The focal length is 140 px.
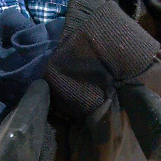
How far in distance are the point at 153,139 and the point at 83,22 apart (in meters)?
0.073

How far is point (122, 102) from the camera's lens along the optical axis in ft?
0.308

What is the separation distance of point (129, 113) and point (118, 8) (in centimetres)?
6.7

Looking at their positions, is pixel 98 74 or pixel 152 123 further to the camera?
pixel 98 74

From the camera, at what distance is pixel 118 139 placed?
0.334 feet

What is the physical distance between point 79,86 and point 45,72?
0.085ft

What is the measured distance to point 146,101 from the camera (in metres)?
0.071

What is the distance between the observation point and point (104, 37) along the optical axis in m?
0.081

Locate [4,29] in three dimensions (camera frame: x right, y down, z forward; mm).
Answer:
(-64, -43, 114)

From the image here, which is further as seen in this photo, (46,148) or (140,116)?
(46,148)

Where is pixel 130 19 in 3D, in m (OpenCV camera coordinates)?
(0.034, -0.042, 0.093)

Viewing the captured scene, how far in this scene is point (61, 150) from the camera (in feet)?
0.322

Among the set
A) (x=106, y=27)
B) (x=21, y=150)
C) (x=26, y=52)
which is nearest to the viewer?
(x=21, y=150)

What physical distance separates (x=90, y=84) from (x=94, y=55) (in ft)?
0.063

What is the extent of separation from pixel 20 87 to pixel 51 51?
1.58 inches

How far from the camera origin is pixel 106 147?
0.103m

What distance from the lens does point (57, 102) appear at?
0.323 feet

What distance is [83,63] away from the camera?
0.292 feet

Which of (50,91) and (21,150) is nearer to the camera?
(21,150)

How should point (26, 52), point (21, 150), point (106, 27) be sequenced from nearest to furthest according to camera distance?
point (21, 150) → point (106, 27) → point (26, 52)

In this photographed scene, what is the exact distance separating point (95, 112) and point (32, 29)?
3.32 inches

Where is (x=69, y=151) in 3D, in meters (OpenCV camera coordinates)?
(-0.008, 0.054, 0.104)

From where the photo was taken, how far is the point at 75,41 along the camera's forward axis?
8.6 cm
